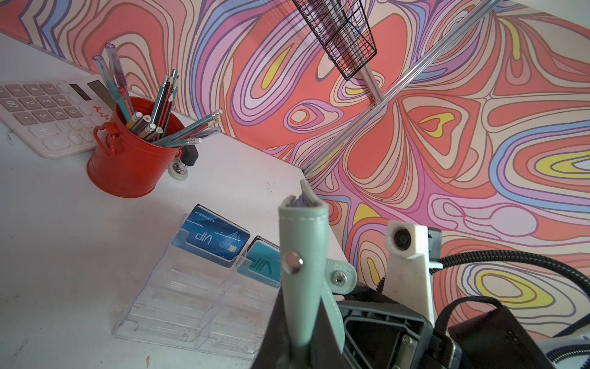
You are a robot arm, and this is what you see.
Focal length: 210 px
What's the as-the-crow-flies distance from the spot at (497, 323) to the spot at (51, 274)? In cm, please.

approx. 44.8 cm

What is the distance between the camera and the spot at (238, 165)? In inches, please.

approx. 24.2 in

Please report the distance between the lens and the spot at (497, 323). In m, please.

approx. 0.188 m

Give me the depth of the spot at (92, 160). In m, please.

approx. 0.300 m

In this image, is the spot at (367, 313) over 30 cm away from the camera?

no

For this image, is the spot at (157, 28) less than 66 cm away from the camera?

yes

